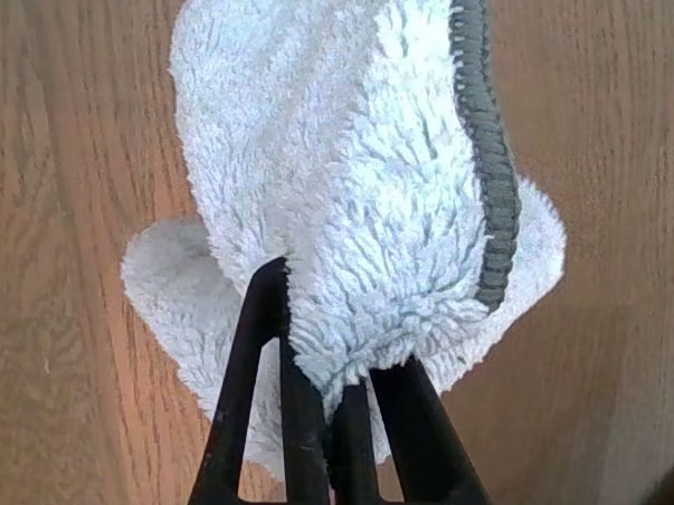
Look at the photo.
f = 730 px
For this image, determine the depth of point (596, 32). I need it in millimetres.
464 millimetres
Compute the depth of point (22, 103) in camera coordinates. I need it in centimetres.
43.8 centimetres
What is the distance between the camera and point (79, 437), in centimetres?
51.7 centimetres
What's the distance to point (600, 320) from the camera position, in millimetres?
527 millimetres
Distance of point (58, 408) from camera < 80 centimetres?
yes
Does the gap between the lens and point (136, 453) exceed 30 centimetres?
yes
